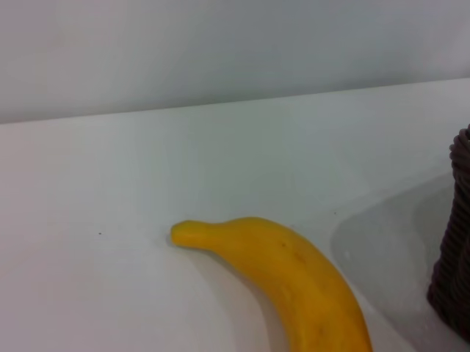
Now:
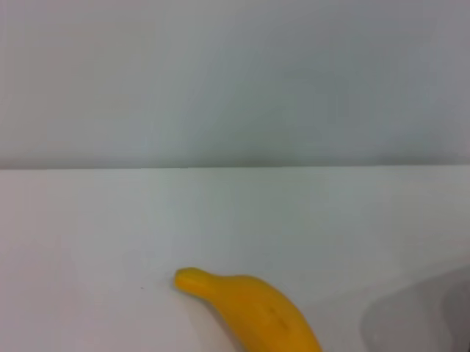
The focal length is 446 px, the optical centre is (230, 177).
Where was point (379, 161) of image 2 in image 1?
[345, 85]
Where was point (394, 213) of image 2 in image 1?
[363, 134]
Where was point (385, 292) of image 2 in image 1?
[356, 211]
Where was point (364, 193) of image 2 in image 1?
[331, 117]
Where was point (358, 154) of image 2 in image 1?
[323, 79]
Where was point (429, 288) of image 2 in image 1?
[401, 202]
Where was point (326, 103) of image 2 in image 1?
[283, 24]
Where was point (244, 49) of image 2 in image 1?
out of view
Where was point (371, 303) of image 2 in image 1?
[343, 222]
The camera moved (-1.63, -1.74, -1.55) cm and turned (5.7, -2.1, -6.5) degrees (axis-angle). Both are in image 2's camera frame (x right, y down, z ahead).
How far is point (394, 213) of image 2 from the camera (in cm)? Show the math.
In image 1: (363, 134)
Lens distortion: small
With the camera's turn undone = (363, 134) rotated by (-5.7, 2.1, 6.5) degrees = (382, 195)
Parallax in y = 195 − 213 = -18 px
Pixels from centre = 195 − 177 = 18 px
Depth = (focal length × move down − pixels from centre × move ahead) / parallax = (446 × (-1.74) − 18 × (-1.55)) / (-18) = (-776.04 − (-27.9)) / (-18) = -748.14 / (-18) = 41.6 cm
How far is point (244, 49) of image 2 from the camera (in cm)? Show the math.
In image 1: out of view, so can't triangulate
Depth ≈ 35.6 cm
